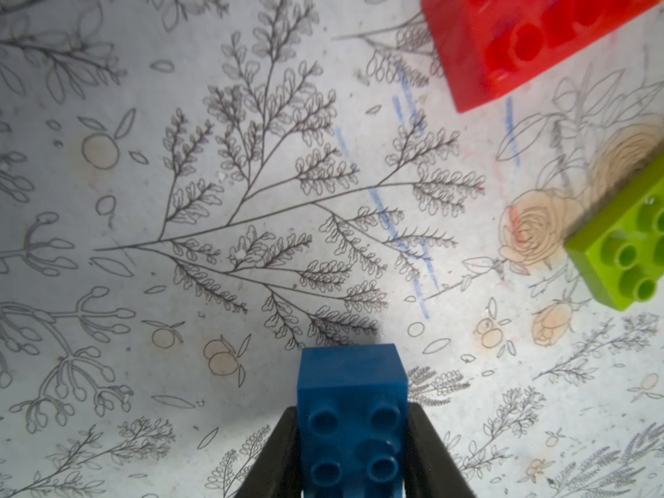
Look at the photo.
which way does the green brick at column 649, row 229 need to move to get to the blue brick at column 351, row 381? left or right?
left
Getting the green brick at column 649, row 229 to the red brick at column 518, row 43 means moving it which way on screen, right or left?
left
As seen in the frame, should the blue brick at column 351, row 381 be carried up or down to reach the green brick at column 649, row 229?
up
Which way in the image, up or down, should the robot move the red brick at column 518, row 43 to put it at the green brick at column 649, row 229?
down
